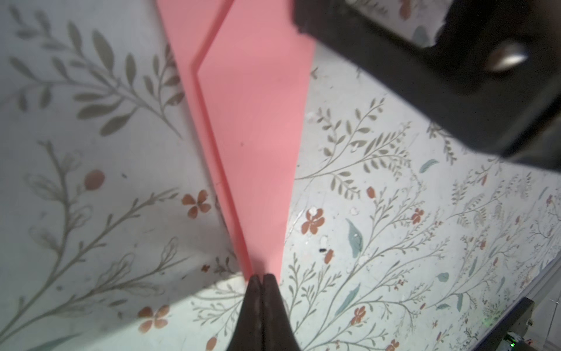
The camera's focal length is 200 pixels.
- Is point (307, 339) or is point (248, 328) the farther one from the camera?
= point (307, 339)
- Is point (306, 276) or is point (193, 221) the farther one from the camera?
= point (306, 276)
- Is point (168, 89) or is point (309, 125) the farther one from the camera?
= point (309, 125)
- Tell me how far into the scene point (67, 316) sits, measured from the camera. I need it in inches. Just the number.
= 3.1
